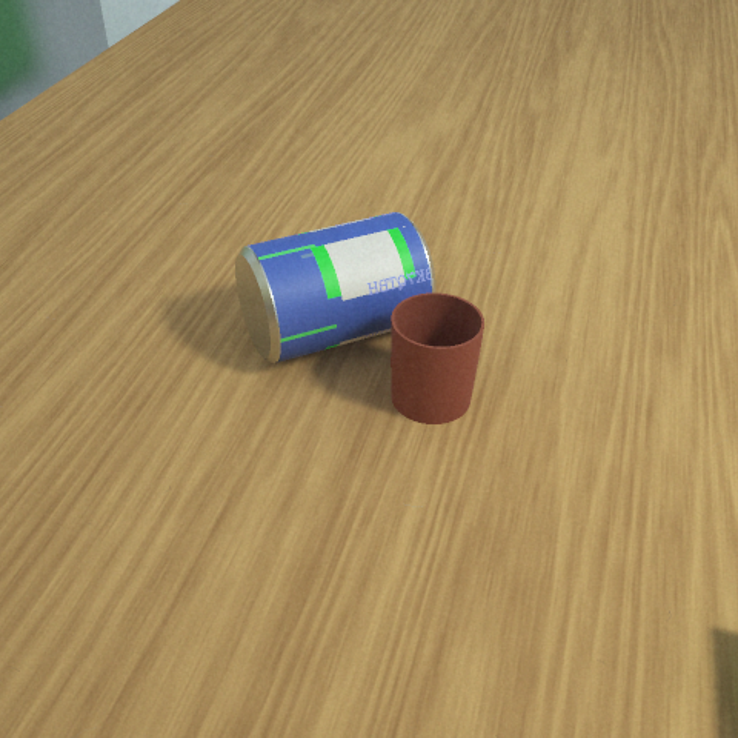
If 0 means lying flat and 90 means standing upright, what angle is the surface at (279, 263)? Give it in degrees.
~19°
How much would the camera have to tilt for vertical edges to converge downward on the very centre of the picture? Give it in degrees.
~50°
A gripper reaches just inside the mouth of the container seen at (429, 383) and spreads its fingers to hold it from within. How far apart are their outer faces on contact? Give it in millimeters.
~49 mm
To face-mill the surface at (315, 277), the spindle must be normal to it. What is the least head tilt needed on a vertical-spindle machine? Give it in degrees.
~41°
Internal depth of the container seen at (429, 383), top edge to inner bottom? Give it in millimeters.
~56 mm
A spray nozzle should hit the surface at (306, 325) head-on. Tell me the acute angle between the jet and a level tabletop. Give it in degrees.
~7°
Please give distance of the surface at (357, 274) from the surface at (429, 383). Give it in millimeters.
~81 mm
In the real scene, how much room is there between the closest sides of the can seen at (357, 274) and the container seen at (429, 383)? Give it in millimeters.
~19 mm
